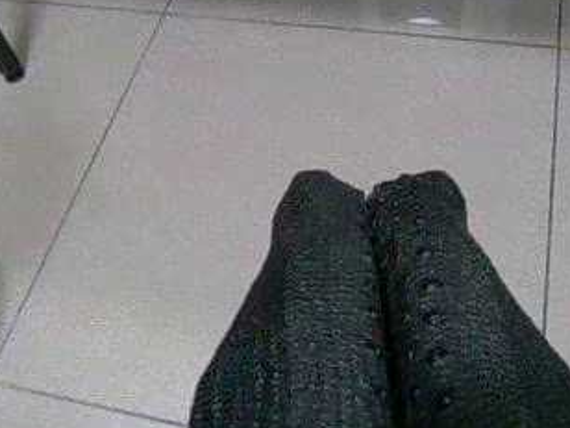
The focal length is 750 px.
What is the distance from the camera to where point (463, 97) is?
35.12 inches

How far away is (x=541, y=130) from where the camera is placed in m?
0.854

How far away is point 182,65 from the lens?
97.6 centimetres

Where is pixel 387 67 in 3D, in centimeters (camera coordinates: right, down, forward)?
(13.0, -18.6, 93.0)

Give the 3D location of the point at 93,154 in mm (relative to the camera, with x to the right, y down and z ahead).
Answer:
(-235, -74, 922)

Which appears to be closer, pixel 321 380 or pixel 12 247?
pixel 321 380

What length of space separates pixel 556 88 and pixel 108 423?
2.055 ft

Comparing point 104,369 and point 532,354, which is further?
point 104,369

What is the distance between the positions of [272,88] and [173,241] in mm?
237

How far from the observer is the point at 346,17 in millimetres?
980

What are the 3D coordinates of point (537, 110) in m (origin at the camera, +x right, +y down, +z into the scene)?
(0.301, -0.123, 0.869)

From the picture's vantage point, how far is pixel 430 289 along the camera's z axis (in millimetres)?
68

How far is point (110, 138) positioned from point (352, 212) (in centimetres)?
88.3

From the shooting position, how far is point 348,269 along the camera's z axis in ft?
0.229

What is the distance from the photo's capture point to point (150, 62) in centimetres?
98.5

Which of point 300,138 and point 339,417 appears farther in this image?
point 300,138

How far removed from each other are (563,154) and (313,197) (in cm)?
81.9

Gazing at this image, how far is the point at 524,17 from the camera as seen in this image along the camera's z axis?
0.942 metres

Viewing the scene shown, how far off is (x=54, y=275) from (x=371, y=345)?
0.828 meters

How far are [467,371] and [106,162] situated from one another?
2.908 feet

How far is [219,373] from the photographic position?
0.204 ft
